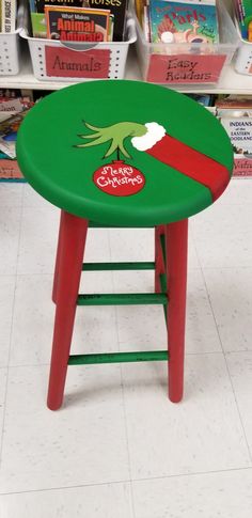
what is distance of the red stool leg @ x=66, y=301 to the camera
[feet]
4.0
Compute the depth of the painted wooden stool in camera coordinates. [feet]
3.4
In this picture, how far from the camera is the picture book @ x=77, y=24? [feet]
5.3
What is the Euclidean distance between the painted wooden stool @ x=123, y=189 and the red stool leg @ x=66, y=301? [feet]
0.9
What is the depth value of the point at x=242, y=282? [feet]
5.9
